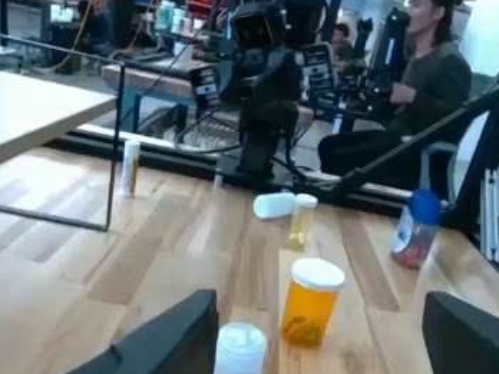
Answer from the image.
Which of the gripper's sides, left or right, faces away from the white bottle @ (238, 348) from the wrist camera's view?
Right
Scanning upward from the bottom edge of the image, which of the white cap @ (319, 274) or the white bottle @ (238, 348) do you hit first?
The white bottle
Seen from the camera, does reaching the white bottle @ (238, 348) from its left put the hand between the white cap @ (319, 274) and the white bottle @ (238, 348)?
No
